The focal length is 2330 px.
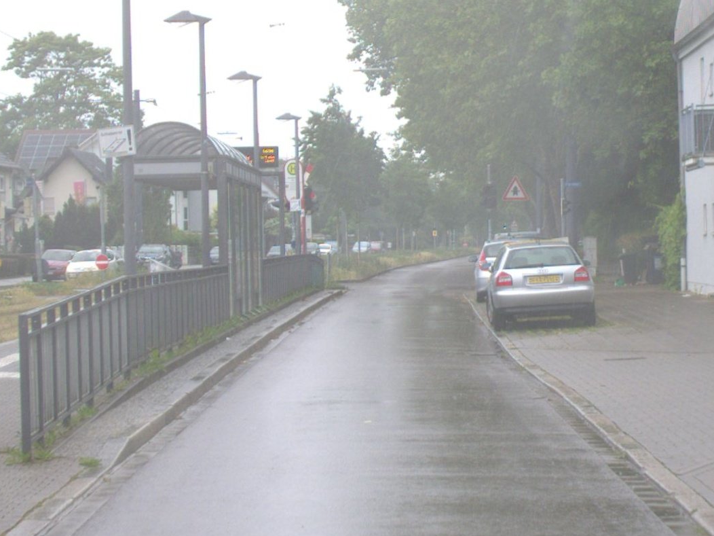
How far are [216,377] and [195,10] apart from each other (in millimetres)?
11070

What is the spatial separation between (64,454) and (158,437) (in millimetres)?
1438

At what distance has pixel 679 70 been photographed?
189 ft

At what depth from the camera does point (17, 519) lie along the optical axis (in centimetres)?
1245

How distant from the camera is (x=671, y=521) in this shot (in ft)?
41.9

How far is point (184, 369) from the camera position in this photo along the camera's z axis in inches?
945

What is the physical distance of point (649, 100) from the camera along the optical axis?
6050cm

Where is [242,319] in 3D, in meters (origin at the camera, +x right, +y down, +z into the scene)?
(-1.63, 0.73, 33.12)

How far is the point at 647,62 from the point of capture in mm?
57805

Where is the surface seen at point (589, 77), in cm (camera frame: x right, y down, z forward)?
(577, -469, 5763)

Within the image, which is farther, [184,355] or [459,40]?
[459,40]

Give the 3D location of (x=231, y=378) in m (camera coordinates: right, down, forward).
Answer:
(-1.31, 1.14, 24.27)

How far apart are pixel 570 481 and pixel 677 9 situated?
43600 millimetres

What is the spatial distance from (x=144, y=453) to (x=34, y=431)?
1.26 meters

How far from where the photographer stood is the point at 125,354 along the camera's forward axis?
2013cm

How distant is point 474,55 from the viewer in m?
60.5

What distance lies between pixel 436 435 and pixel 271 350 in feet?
40.3

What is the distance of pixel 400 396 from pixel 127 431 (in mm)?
4896

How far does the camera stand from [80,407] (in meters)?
17.3
